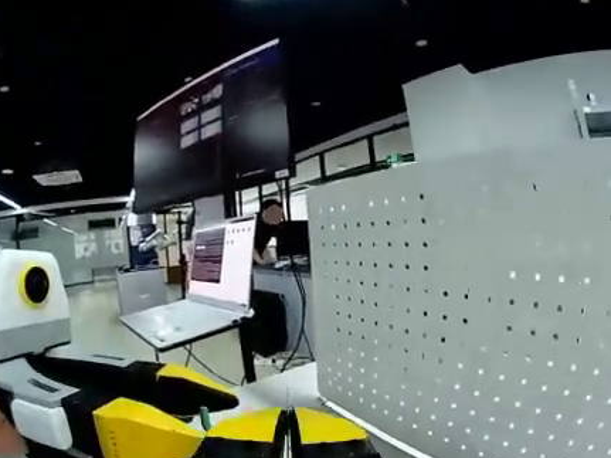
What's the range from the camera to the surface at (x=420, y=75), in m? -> 2.739 m.
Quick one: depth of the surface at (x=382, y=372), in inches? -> 14.3 in.
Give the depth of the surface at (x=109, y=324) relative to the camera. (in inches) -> 131.8 in.
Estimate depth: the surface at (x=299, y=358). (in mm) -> 2382 mm.
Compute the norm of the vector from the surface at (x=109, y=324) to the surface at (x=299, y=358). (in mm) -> 2832 mm.
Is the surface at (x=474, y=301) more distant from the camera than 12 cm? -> Yes.
